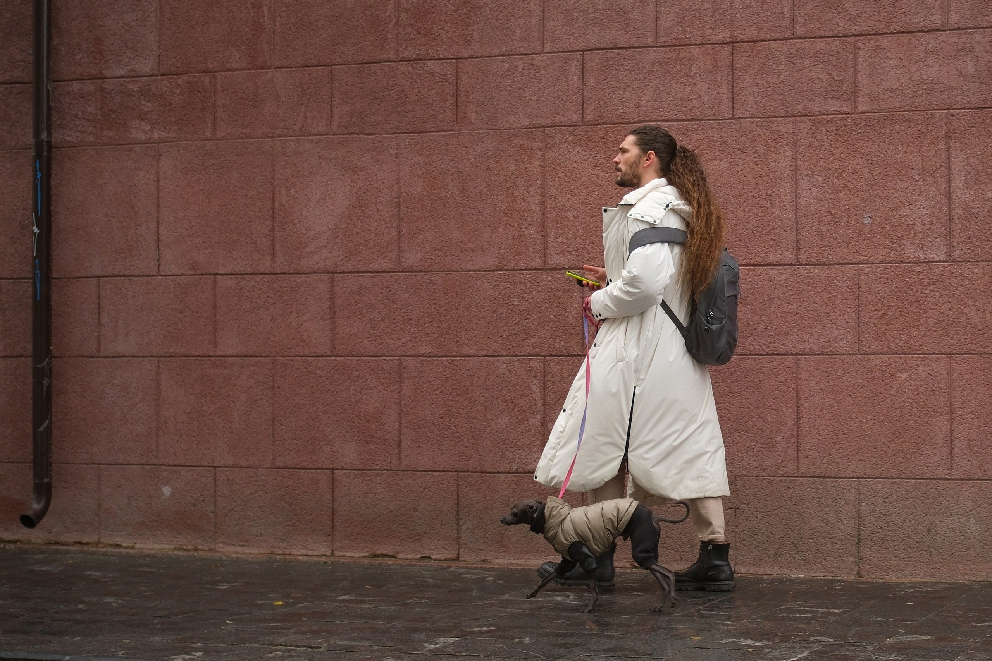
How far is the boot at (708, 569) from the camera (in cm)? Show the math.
Opposite edges: (674, 575), (733, 575)
Actual span ≈ 23.1 cm
Span in pixels = 733 - 674 = 59 px
Focal length ≈ 1130 px
Depth = focal length × actual span / span in pixels = 1130 × 23.1 / 59 = 442.4 cm
